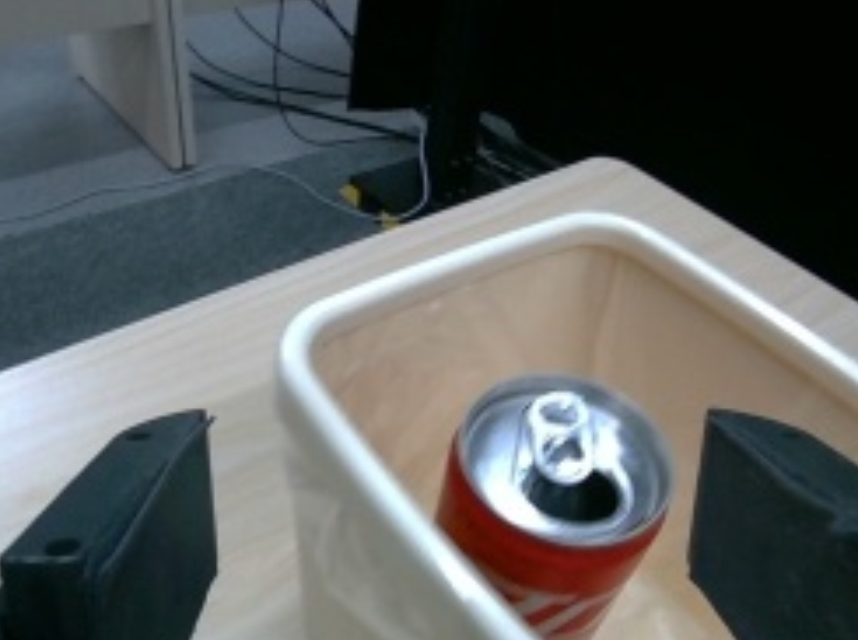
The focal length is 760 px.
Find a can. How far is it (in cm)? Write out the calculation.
Pixel: (555, 487)
Edges: (454, 440), (640, 559)
Size in the image = √((640 - 454)² + (559 - 440)²) = 221 px
Physical size ≈ 5.3 cm
Distance from the camera = focal length · physical size / size in the image = 760 · 5.3 / 221 = 18.2 cm
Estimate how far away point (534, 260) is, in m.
0.27
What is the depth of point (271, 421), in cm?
38.9
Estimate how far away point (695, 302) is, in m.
0.27
